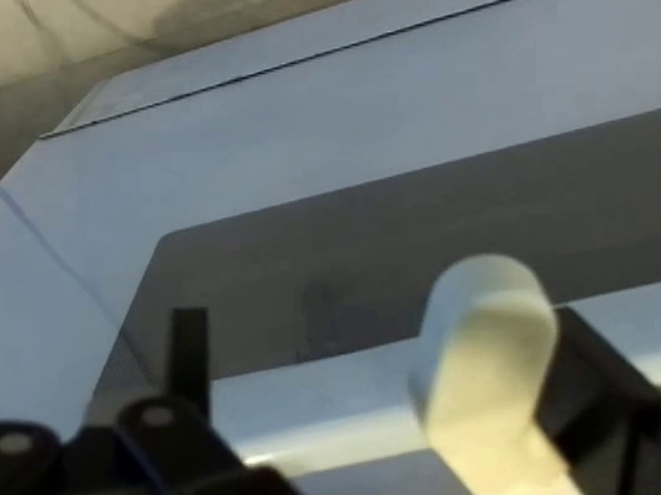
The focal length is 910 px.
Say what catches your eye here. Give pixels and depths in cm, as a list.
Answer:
- white switch (486,364): 15.8 cm

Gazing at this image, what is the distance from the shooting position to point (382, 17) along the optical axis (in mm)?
757

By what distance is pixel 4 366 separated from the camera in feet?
1.260

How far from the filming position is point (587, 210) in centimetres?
36.9

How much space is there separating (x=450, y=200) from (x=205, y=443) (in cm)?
30.7

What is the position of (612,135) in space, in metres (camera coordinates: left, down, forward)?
(-0.123, -0.050, 0.425)

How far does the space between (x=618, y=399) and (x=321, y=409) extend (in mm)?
88

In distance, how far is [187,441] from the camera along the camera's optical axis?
11.5 centimetres

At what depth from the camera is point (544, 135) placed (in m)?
0.446

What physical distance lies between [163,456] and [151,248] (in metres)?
0.356

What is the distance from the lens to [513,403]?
0.528 feet

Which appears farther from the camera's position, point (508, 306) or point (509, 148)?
point (509, 148)

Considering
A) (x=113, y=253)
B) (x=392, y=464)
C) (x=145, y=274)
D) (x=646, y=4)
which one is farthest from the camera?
(x=646, y=4)

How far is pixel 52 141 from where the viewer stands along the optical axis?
72.3 centimetres

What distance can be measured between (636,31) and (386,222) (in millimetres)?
224

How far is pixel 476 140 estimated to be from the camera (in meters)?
0.463

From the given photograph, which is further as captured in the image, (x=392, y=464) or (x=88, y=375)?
(x=88, y=375)

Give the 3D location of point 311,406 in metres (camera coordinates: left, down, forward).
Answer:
(0.005, 0.038, 0.214)
